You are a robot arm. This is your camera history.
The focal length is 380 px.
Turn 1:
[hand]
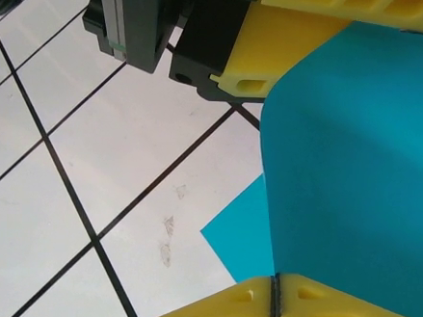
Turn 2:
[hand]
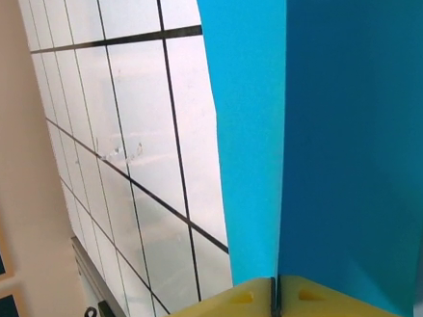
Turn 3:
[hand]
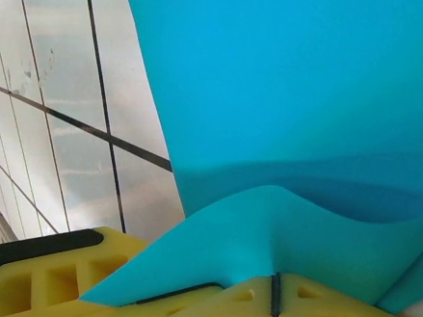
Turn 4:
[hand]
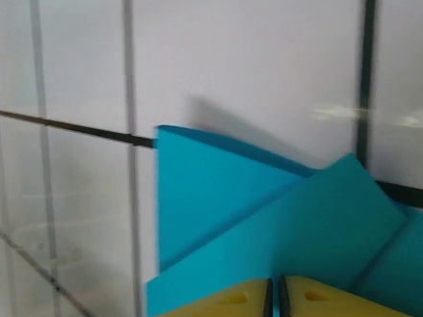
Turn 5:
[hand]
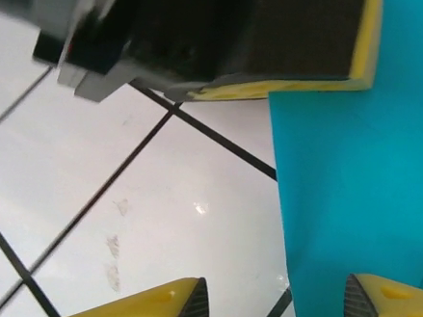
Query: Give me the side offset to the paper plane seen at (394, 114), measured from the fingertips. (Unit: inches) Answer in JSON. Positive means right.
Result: {"right_in": 1.9}
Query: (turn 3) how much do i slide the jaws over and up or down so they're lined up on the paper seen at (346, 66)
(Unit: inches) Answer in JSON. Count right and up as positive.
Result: {"right_in": 0.5, "up_in": 2.2}
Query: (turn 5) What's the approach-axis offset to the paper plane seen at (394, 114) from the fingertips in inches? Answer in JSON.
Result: {"value_in": 3.0}
